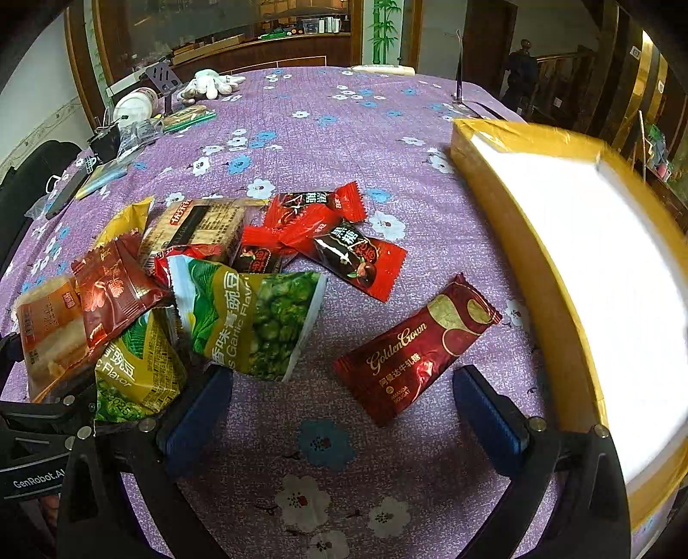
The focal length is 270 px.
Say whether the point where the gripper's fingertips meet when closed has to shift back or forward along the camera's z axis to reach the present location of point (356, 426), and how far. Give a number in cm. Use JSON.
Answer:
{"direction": "back", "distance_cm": 2.8}

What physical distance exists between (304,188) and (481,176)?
13.5 cm

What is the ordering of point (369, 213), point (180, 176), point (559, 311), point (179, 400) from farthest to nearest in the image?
point (180, 176) > point (369, 213) > point (559, 311) > point (179, 400)

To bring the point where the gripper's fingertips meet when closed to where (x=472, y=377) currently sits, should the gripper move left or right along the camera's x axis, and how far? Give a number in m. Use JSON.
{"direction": "right", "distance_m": 0.051}

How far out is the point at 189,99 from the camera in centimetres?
34.6

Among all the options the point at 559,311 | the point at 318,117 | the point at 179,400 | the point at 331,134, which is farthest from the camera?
the point at 318,117

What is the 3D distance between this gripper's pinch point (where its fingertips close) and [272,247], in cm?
7.1

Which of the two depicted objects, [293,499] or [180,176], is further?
[180,176]

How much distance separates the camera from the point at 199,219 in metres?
0.143

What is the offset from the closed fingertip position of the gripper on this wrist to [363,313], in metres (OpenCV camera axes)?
(0.009, -0.025, 0.002)

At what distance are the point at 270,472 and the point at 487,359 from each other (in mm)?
114

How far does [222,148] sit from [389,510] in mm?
300

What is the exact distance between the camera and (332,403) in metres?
0.107

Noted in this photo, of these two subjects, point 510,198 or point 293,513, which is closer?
point 293,513

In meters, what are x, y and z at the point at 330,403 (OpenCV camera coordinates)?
(-0.005, 0.049, 0.107)

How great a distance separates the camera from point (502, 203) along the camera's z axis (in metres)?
0.145

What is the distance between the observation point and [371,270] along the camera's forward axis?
13.9cm

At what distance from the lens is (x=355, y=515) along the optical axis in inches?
3.08

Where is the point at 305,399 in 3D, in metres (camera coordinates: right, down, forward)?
(-0.017, 0.048, 0.108)

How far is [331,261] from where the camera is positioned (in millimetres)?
137

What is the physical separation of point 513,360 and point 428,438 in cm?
6.1

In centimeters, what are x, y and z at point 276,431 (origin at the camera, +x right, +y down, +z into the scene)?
(-2.9, 6.1, 9.9)

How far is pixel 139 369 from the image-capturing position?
0.256 ft

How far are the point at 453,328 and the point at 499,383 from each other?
39 mm

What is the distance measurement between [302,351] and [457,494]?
99mm

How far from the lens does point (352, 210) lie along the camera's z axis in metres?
0.158

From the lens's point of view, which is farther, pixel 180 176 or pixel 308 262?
pixel 180 176
